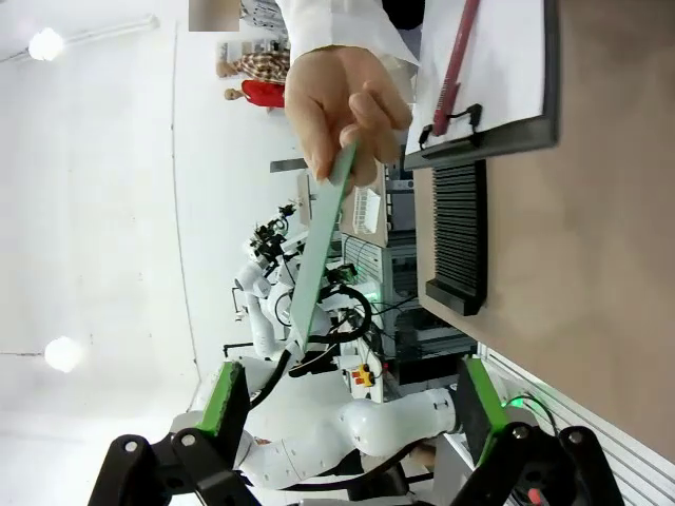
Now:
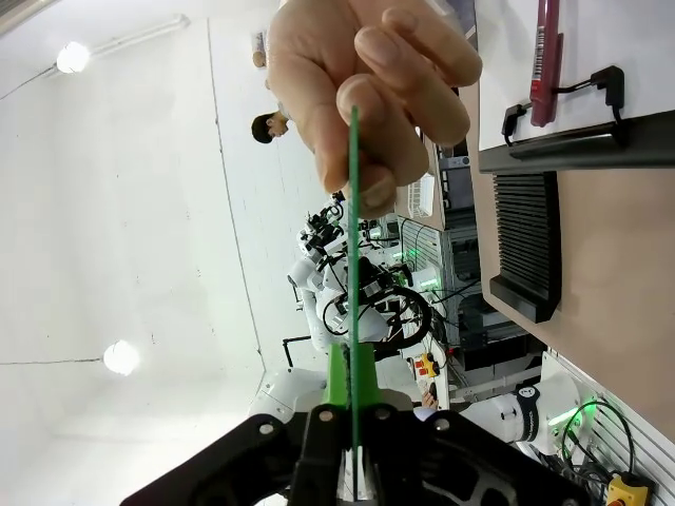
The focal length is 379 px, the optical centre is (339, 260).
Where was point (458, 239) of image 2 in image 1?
[398, 257]
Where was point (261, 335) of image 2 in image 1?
[197, 345]
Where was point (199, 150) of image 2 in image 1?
[153, 153]
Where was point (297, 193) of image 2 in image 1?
[244, 205]
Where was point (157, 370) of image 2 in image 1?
[93, 372]
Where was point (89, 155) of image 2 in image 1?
[44, 146]
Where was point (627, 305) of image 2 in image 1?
[541, 296]
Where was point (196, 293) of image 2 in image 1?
[137, 297]
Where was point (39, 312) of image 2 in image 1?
out of view
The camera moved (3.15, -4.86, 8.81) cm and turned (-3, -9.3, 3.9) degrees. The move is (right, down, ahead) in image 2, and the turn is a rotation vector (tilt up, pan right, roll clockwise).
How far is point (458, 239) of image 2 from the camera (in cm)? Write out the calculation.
Same point in image 1: (398, 257)
Lens distortion: small
With the camera's turn undone = (398, 257) rotated by (3, 9.3, -3.9) degrees = (462, 230)
Parallax in y = 230 − 239 = -9 px, too small to triangulate
Estimated depth ≈ 169.6 cm
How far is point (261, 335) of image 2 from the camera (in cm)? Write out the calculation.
Same point in image 1: (197, 345)
Lens distortion: too large to triangulate
Estimated depth ≈ 525.3 cm
